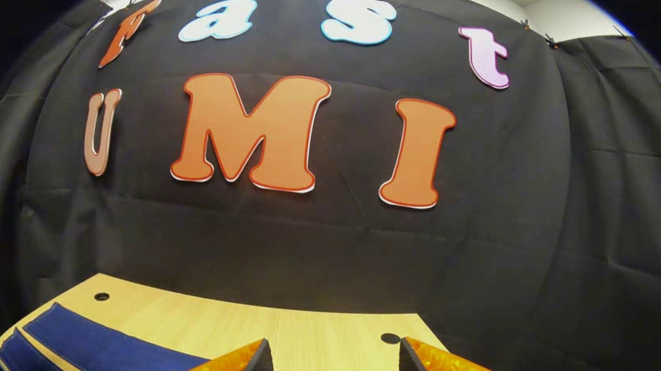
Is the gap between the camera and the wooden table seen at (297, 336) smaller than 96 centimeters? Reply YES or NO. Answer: YES.
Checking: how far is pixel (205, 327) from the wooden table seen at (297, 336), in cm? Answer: 21.1
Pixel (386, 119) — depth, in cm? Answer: 45.9
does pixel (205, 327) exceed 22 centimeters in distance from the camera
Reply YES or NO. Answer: YES.
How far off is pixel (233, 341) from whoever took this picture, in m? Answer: 0.355
